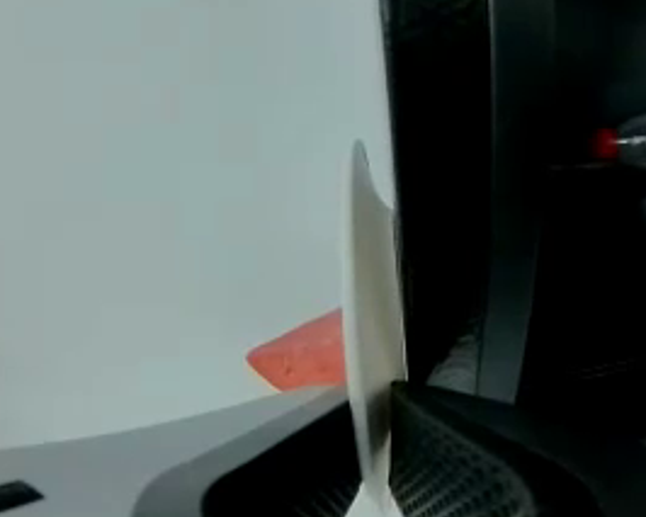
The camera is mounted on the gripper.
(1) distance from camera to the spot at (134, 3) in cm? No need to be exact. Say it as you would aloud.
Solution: Thirty-five centimetres
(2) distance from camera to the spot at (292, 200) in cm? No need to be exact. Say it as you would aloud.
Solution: Forty-five centimetres
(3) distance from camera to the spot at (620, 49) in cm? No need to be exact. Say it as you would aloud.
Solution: Twenty-seven centimetres
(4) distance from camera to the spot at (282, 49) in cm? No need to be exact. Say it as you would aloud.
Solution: Thirty-six centimetres
